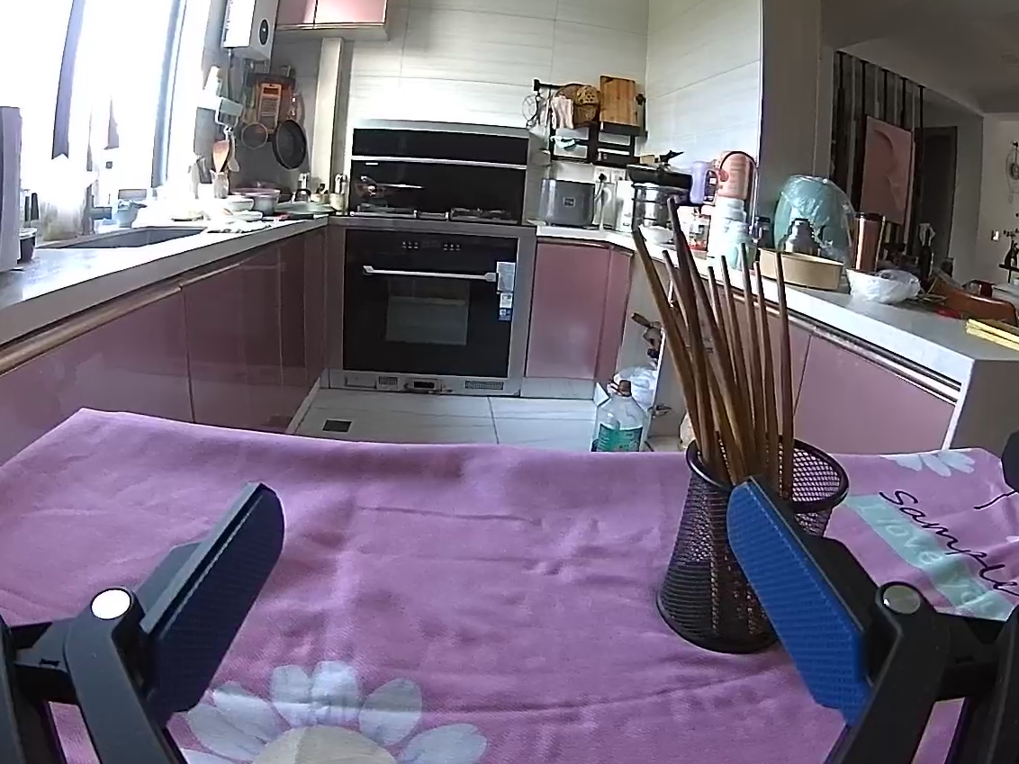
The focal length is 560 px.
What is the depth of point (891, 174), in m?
2.976
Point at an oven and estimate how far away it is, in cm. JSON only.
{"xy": [432, 305], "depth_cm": 239.4}
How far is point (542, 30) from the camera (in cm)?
264.5
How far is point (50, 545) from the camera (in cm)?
23.0
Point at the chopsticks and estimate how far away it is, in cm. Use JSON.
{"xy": [726, 359], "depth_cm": 29.3}
